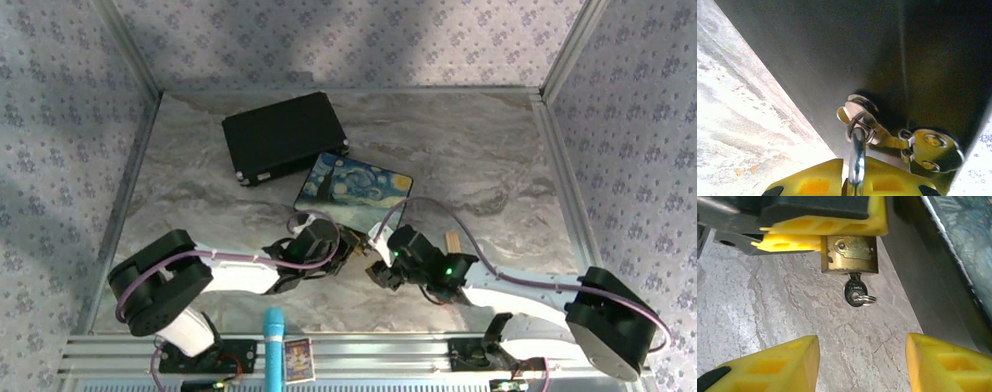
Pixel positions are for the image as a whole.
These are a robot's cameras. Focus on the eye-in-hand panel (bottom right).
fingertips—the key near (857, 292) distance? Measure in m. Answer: About 0.024 metres from the key near (857, 292).
